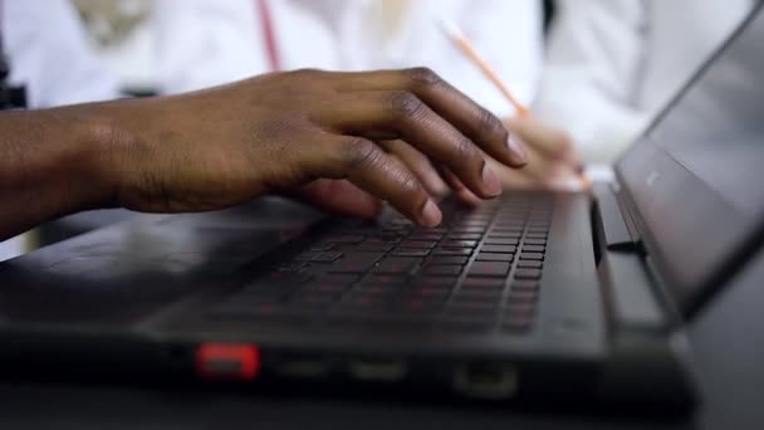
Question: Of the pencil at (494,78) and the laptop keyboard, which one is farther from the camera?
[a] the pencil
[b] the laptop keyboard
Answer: a

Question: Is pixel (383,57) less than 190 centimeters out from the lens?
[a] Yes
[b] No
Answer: a

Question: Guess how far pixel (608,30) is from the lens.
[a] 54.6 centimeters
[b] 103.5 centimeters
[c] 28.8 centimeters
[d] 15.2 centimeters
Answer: b

